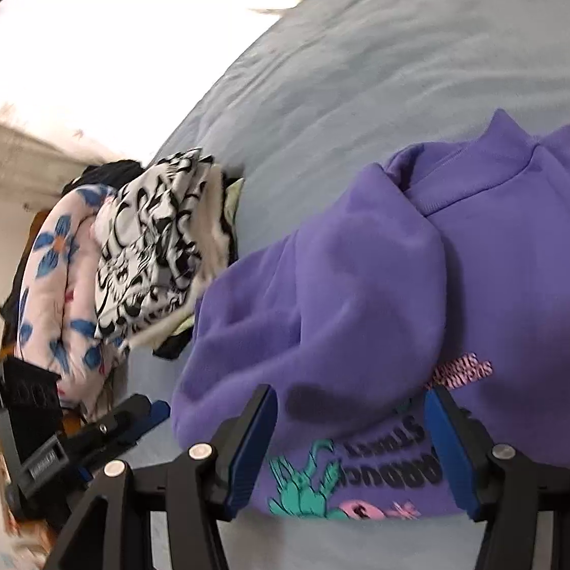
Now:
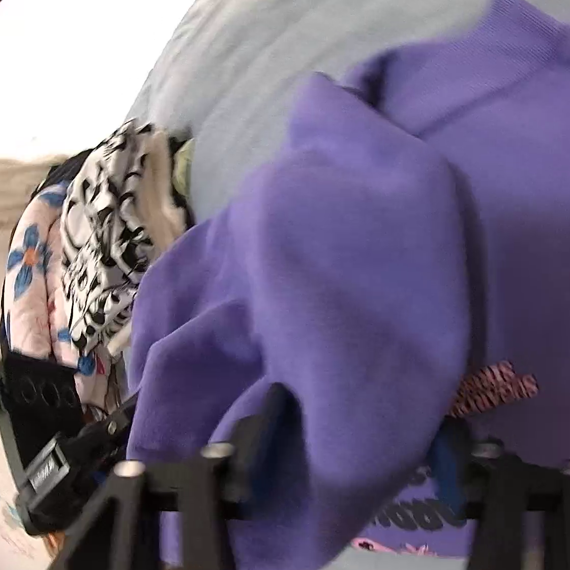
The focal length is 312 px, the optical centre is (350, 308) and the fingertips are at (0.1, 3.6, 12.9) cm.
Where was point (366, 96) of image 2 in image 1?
[398, 180]
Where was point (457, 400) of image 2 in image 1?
[439, 379]
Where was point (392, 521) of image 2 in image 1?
[384, 481]
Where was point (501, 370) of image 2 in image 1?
[469, 359]
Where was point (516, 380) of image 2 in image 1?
[478, 365]
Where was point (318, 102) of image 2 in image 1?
[372, 184]
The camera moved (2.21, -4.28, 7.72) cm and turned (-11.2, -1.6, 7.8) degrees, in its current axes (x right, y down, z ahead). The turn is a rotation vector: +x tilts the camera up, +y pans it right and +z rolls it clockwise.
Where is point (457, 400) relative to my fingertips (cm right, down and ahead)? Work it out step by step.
In image 1: (439, 379)
Lens distortion: small
Corrected for the turn = (439, 379) rotated by (11.2, 1.6, -7.8) degrees = (451, 304)
Shift in y = 304 − 400 = -96 px
Pixels from centre = 304 − 308 = -4 px
Depth = (focal length × move down − pixels from centre × move ahead) ÷ shift = (312 × (-4.28) − (-4) × 7.72) ÷ (-96) = (-1335.36 − (-30.88)) ÷ (-96) = -1304.48 ÷ (-96) = 13.6 cm
Right of the camera ≈ 5.1 cm
Down from the camera ≈ 4.3 cm
Offset = (right, down, depth) − fingertips = (5.1, 4.3, 13.6) − (0.1, 3.6, 12.9) = (5.0, 0.7, 0.7) cm
Between the fingers? maybe
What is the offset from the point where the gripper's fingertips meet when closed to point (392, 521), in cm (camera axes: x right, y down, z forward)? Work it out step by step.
In image 1: (384, 481)
Lens distortion: too large to triangulate
Depth ≈ 15.0 cm
Right of the camera ≈ 2.4 cm
Down from the camera ≈ 12.4 cm
Offset = (right, down, depth) − fingertips = (2.4, 12.4, 15.0) − (0.1, 3.6, 12.9) = (2.3, 8.8, 2.1) cm
Between the fingers? no
